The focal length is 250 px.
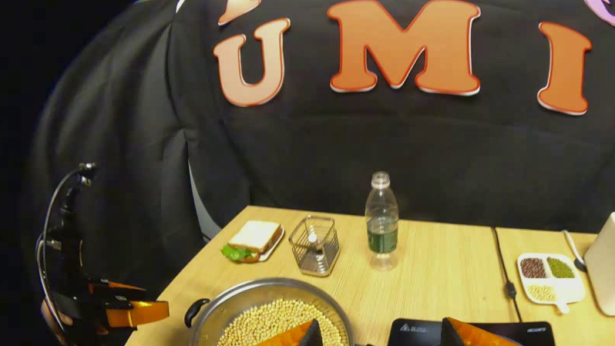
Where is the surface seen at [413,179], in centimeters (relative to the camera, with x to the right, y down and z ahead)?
(26.8, 1.3, 58.2)

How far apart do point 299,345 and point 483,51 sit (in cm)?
60.1

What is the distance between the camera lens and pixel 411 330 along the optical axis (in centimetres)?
25.2

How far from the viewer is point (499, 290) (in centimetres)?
28.8

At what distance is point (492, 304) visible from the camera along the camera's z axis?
0.266 meters

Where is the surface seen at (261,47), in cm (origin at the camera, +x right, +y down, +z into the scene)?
(-15.6, -39.8, 59.8)

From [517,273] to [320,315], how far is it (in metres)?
0.401

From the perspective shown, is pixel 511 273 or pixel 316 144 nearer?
pixel 511 273

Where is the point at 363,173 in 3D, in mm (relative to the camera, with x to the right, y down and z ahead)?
(149, -1, 646)

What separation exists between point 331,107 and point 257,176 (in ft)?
1.206

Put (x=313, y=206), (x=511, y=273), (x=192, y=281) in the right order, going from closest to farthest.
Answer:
(x=511, y=273), (x=192, y=281), (x=313, y=206)

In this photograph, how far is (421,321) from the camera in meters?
0.263

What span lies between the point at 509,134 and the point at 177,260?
1.235 meters

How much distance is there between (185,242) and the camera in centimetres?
91.5

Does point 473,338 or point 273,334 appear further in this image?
point 273,334

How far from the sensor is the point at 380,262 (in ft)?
1.389

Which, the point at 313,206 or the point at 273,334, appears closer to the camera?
the point at 273,334

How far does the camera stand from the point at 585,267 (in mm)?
226

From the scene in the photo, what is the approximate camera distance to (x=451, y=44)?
391mm

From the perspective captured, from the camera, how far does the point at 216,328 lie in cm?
30.8

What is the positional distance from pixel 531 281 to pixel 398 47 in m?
0.619

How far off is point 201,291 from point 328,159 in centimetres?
49.5

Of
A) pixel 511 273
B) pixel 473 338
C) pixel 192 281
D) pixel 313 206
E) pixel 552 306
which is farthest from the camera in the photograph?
pixel 313 206
